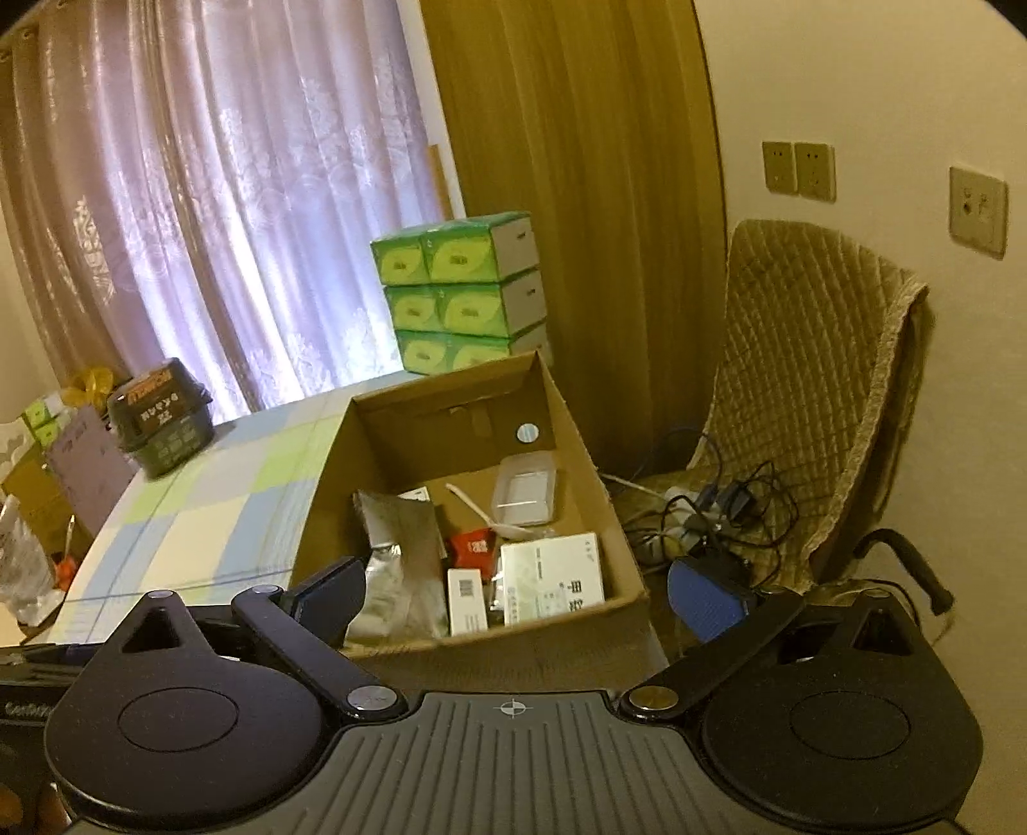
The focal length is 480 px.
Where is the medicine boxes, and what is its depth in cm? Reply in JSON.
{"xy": [552, 579], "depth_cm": 32.1}
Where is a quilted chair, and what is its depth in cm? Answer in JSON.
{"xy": [816, 412], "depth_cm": 59.4}
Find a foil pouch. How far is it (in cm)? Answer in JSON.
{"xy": [402, 553], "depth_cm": 34.3}
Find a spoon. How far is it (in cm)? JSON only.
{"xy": [510, 530], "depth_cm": 44.1}
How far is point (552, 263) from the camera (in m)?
0.784
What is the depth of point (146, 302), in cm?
129.2
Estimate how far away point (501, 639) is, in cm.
22.1
